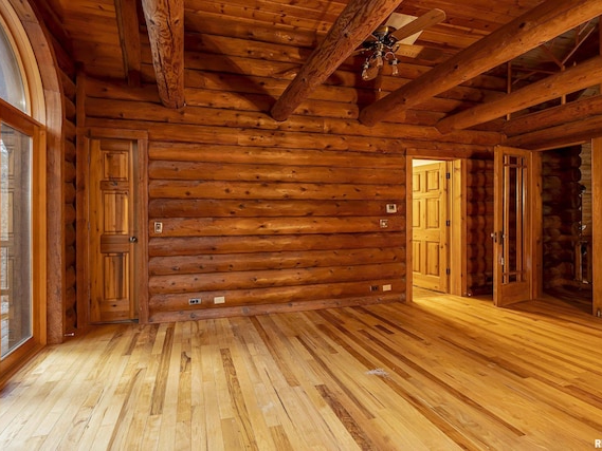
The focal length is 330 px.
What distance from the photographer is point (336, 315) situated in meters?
4.23

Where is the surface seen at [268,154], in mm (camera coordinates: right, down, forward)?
(-432, -921, 4219)

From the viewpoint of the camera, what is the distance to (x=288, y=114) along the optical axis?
400 cm

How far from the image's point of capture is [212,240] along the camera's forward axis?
4040 millimetres

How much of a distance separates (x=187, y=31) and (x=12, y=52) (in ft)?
5.99

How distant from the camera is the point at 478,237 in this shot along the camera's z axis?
535cm

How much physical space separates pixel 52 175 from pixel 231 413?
2.80 m

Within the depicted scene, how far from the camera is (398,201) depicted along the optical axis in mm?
4885

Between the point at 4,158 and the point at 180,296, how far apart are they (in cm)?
216

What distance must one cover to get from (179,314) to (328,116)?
323 cm

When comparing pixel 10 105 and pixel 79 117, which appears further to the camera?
pixel 79 117

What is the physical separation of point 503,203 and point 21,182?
5729 mm

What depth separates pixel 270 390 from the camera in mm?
2338

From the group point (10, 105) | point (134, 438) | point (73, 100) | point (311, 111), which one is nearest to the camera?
point (134, 438)

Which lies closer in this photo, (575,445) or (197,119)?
(575,445)

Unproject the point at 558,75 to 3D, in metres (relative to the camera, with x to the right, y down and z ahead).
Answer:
(2.68, -1.57, 3.49)

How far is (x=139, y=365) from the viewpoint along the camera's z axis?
271cm

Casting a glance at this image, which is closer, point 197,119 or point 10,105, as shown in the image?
point 10,105

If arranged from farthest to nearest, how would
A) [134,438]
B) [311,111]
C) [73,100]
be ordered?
1. [311,111]
2. [73,100]
3. [134,438]

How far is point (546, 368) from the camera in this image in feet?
9.04

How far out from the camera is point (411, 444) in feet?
5.90

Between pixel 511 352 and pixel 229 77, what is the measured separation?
14.1 ft

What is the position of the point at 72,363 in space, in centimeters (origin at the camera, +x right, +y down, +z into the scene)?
(-195, 118, 272)
